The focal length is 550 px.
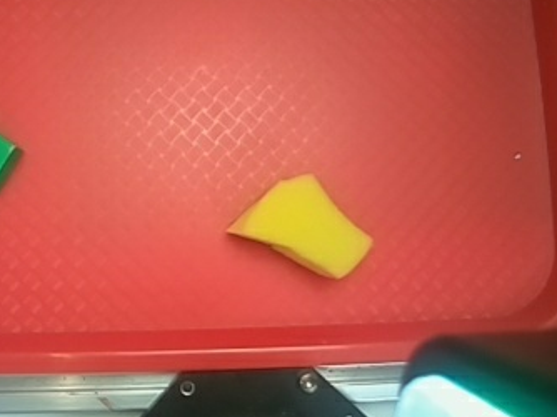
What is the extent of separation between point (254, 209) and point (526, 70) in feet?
0.573

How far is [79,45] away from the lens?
11.15 inches

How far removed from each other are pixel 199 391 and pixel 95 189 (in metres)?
0.116

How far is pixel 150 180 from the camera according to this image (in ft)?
0.930

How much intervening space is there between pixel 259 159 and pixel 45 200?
0.114 metres

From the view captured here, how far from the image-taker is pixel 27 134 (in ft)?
0.903

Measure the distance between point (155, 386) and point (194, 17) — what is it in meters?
0.197

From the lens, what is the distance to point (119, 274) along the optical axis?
0.277 meters

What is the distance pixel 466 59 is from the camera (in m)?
0.317

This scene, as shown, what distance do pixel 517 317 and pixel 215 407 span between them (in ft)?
0.551

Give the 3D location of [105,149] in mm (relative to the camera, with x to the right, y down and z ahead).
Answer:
(-90, -31, 281)

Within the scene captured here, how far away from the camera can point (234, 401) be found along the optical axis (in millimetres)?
265

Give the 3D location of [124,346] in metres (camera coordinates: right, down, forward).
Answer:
(-0.077, 0.069, 0.269)

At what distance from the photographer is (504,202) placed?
314 mm

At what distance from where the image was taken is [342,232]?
0.933ft

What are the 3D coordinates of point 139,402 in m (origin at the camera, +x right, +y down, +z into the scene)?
(-0.071, 0.101, 0.276)

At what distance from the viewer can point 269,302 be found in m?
0.288

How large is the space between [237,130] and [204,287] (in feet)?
0.277
